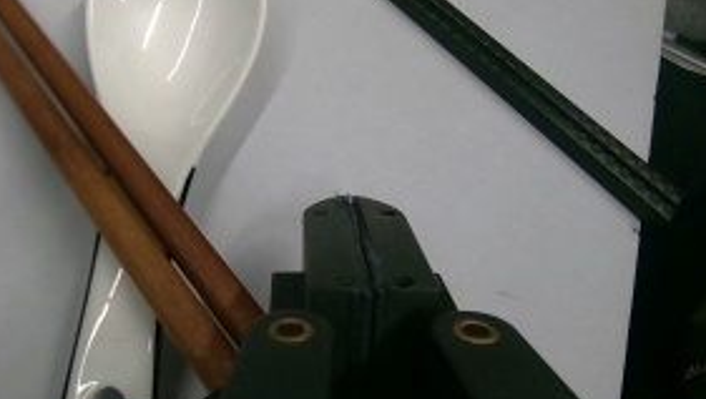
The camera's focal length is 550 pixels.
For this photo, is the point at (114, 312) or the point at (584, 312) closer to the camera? the point at (114, 312)
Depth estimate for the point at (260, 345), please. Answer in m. 0.067 m
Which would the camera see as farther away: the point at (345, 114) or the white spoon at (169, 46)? the point at (345, 114)
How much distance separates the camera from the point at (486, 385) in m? 0.061 m
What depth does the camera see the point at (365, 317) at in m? 0.077 m
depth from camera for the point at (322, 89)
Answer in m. 0.147 m
